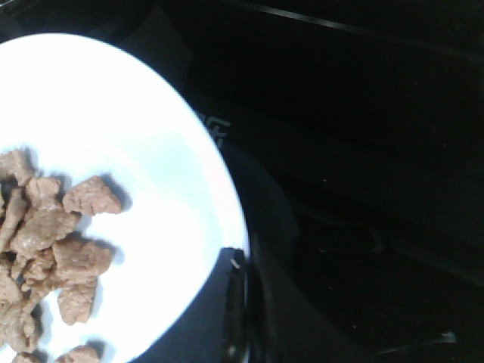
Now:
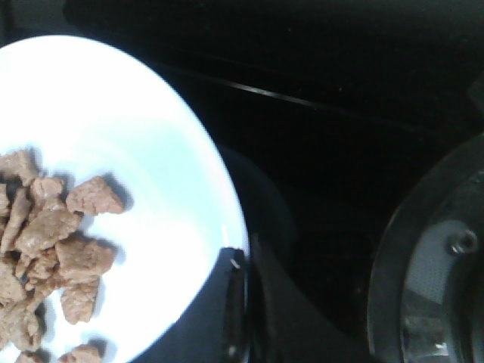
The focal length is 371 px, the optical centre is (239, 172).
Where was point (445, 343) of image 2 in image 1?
out of view
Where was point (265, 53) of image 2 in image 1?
out of view
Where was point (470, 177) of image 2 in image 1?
out of view
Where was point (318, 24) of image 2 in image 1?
out of view
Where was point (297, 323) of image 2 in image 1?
on the gripper
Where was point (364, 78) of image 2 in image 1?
out of view
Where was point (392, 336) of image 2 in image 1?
out of view
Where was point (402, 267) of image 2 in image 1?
out of view
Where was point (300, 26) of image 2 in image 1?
out of view
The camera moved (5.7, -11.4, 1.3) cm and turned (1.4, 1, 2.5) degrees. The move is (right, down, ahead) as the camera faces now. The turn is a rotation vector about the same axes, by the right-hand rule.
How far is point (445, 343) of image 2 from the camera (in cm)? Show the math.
In image 1: out of view, so can't triangulate
Depth ≈ 13.9 cm
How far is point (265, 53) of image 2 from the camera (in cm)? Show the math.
In image 1: out of view, so can't triangulate
Depth ≈ 19.6 cm
